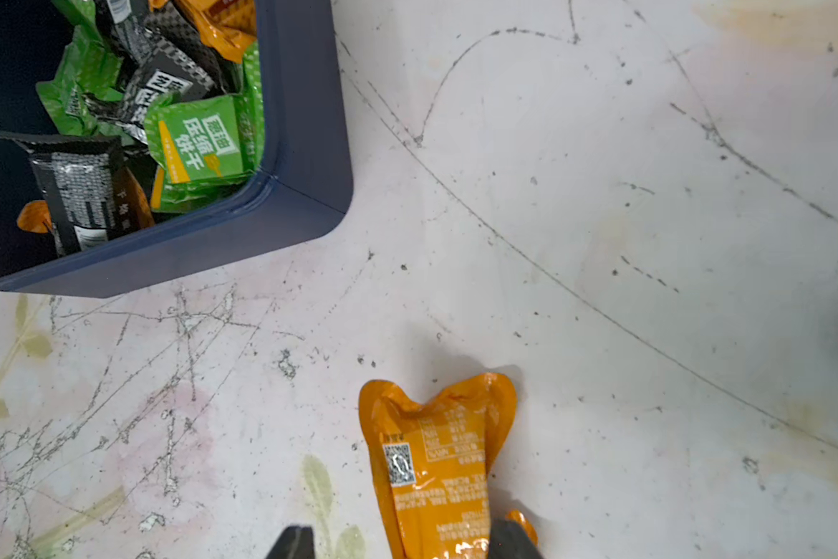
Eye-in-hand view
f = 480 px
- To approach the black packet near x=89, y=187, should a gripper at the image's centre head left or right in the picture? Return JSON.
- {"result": "left"}
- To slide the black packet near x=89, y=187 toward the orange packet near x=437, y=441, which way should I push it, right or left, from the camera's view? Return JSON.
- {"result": "right"}
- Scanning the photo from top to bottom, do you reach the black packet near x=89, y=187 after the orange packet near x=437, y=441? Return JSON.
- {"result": "no"}
